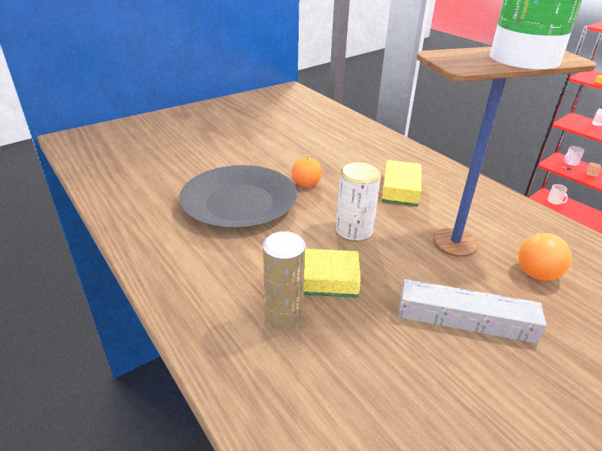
real distance the can seen at 284,279 to the box seen at 472,310:
26.1cm
point 199,98 to the sponge seen at 402,183 dist:
69.0cm
point 475,305 ↔ point 583,234 distance:
34.7cm
